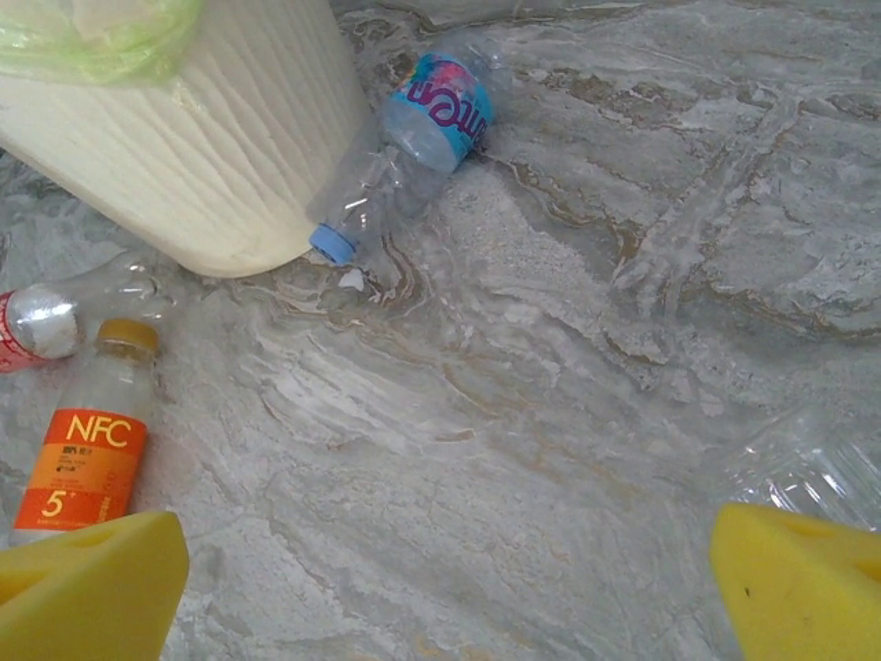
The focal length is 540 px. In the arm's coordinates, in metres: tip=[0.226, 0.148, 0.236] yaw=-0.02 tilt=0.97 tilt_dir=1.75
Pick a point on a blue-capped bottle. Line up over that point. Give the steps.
Blue-capped bottle: pixel (438, 113)
Going straight down, the gripper lands at: (564, 594)
Offset right in the picture ≈ -0.045 m
Offset up in the picture ≈ 0.302 m
Picture right, in the arm's axes = (cos(yaw), sin(yaw)) = (cos(-0.02), sin(-0.02)) = (1.000, -0.020)
Picture up, in the arm's axes = (-sin(yaw), cos(yaw)) = (0.020, 1.000)
Move = offset right × picture right + offset up × picture up = -0.045 × (1.000, -0.020) + 0.302 × (0.020, 1.000) = (-0.039, 0.303) m
New position = tip + move = (0.226, 0.148) + (-0.039, 0.303) = (0.187, 0.451) m
Length of the move = √((-0.039)² + 0.303²) = 0.305 m
Lined up before the move (within 0.02 m)? 0.305 ≥ 0.02, so no
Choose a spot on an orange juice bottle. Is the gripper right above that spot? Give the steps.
Orange juice bottle: pixel (84, 474)
Going straight down, the gripper lands at: (564, 594)
Offset right in the picture ≈ -0.282 m
Offset up in the picture ≈ 0.072 m
Picture right, in the arm's axes = (cos(yaw), sin(yaw)) = (cos(-0.02), sin(-0.02)) = (1.000, -0.020)
Picture up, in the arm's axes = (-sin(yaw), cos(yaw)) = (0.020, 1.000)
Move = offset right × picture right + offset up × picture up = -0.282 × (1.000, -0.020) + 0.072 × (0.020, 1.000) = (-0.281, 0.078) m
New position = tip + move = (0.226, 0.148) + (-0.281, 0.078) = (-0.055, 0.226) m
Length of the move = √((-0.281)² + 0.078²) = 0.292 m
Lined up (within 0.02 m)? 0.292 ≥ 0.02, so no
